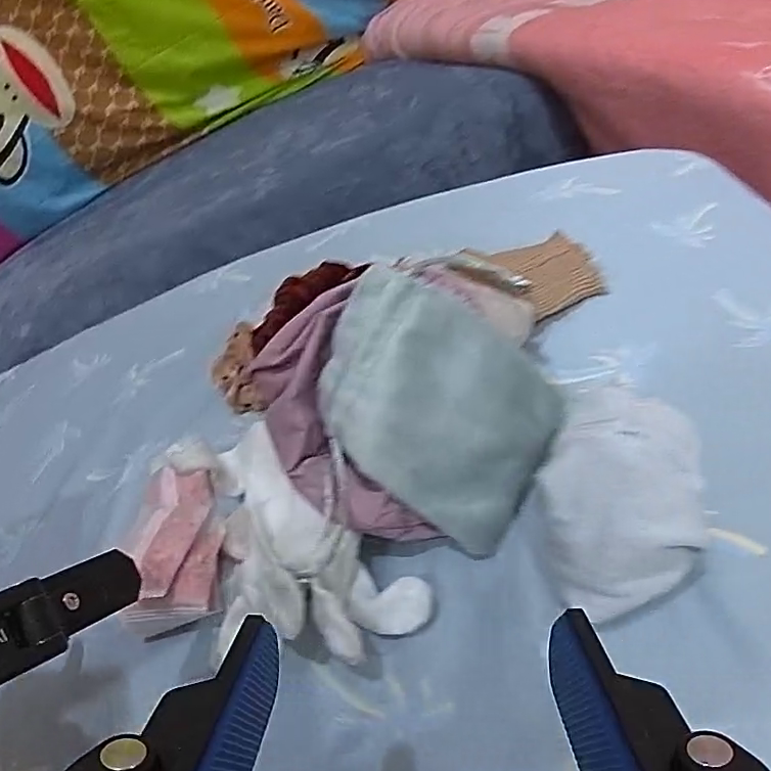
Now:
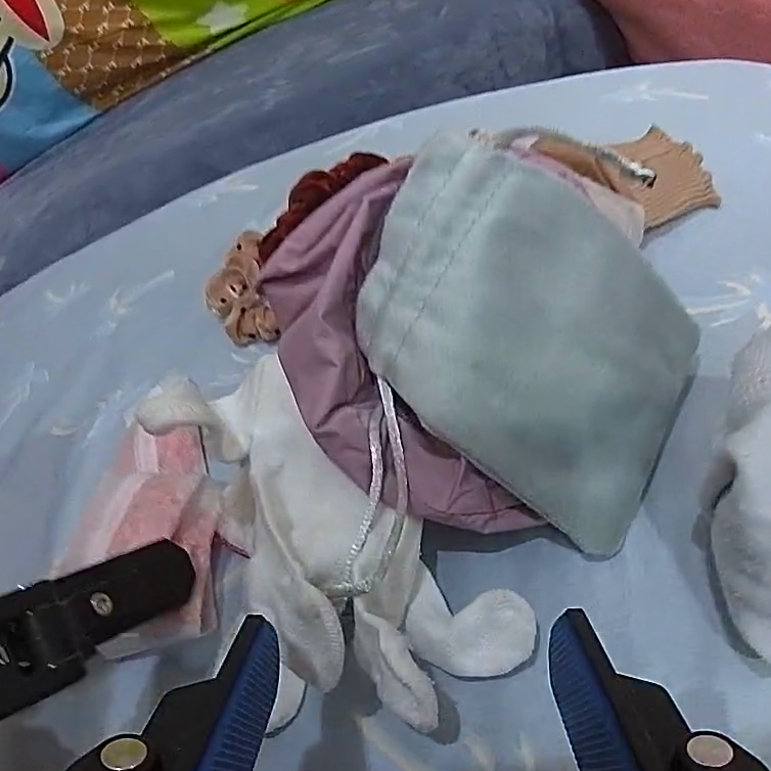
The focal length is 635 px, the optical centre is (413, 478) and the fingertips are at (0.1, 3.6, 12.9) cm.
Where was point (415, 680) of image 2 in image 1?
[351, 632]
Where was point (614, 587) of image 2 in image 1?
[488, 577]
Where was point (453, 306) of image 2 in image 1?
[378, 389]
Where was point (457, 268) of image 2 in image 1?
[381, 363]
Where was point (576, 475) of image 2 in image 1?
[460, 502]
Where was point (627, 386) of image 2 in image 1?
[497, 439]
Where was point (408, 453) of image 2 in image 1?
[349, 488]
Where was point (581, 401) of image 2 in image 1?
[462, 451]
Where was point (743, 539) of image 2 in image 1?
[552, 534]
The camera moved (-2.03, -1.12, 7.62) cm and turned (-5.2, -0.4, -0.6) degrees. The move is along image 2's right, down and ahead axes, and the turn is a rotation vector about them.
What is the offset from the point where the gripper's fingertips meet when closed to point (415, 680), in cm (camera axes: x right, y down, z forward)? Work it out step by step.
Match in image 1: (351, 632)
Lens distortion: small
With the camera's turn undone = (351, 632) rotated by (5.2, 0.4, 0.6) degrees = (355, 571)
Parallax in y = 571 - 680 = -109 px
Pixels from centre = 571 - 478 = 93 px
Depth = (focal length * move down - pixels from centre * move ahead) / parallax = (635 * (-1.12) - 93 * 7.62) / (-109) = (-711.2 - 708.66) / (-109) = -1419.86 / (-109) = 13.0 cm
Right of the camera ≈ 0.0 cm
Down from the camera ≈ 4.3 cm
From the fingertips = (right, down, depth) - fingertips = (0.0, 4.3, 13.0) - (0.1, 3.6, 12.9) = (-0.1, 0.7, 0.1) cm
Between the fingers? yes
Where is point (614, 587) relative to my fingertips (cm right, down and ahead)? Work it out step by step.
Match in image 1: (488, 577)
Lens distortion: small
With the camera's turn undone = (488, 577) rotated by (5.2, 0.4, 0.6) degrees = (491, 519)
Parallax in x = 491 - 614 = -123 px
Pixels from centre = 491 - 413 = 78 px
Depth = (focal length * move right - pixels from centre * move ahead) / parallax = (635 * (-2.03) - 78 * 7.62) / (-123) = (-1289.05 - 594.36) / (-123) = -1883.41 / (-123) = 15.3 cm
Right of the camera ≈ 5.1 cm
Down from the camera ≈ 2.8 cm
From the fingertips = (right, down, depth) - fingertips = (5.1, 2.8, 15.3) - (0.1, 3.6, 12.9) = (5.0, -0.8, 2.4) cm
Between the fingers? no
